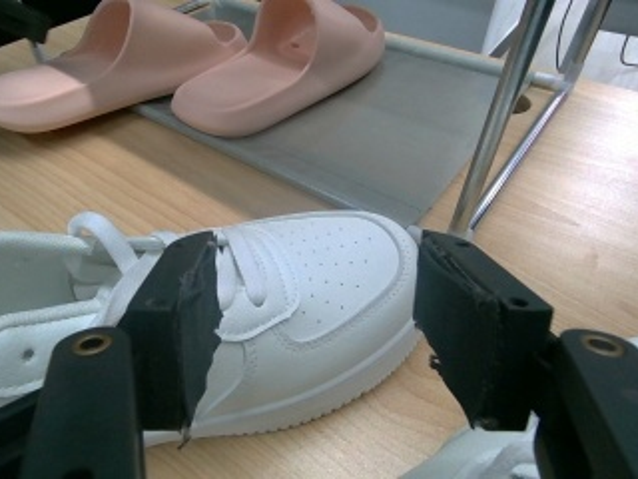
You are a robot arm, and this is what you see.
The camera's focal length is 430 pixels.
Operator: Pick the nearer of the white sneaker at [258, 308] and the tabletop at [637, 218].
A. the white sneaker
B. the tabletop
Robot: A. the white sneaker
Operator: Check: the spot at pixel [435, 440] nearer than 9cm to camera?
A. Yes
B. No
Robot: B. No
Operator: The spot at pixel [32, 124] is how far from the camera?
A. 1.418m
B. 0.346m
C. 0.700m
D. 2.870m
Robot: B. 0.346m
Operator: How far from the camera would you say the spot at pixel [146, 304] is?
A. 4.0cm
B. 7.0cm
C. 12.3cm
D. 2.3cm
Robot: B. 7.0cm
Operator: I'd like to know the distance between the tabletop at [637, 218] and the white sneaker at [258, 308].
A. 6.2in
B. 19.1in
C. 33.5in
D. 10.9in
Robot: D. 10.9in
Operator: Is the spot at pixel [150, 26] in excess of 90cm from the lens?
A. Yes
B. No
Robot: B. No
